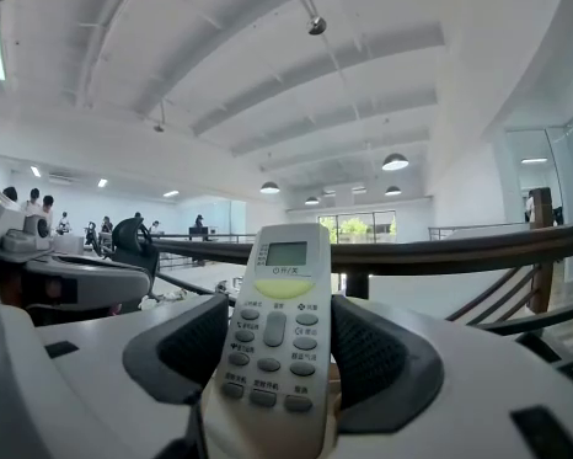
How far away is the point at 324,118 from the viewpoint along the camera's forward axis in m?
3.930

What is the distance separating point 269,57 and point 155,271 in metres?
3.306

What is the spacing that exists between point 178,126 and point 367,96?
451.6cm

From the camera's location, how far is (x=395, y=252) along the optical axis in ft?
1.332

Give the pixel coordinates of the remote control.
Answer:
(274,336)

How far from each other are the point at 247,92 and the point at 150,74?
1.853 meters

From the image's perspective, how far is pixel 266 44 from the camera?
1.965 m

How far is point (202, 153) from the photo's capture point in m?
4.685

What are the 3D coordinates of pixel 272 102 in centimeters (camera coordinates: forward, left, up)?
(333.6, 27.9, 262.9)

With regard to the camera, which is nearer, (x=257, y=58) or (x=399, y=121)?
(x=257, y=58)

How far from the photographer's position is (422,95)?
9.234 ft

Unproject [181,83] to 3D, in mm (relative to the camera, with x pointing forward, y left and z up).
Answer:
(2261, 1758, 2399)

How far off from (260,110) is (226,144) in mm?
1885

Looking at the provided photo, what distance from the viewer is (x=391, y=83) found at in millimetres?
2623

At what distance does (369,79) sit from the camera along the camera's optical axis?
8.545 ft

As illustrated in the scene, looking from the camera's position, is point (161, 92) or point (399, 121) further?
point (399, 121)

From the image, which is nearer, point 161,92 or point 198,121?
point 161,92

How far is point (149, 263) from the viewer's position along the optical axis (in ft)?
2.226
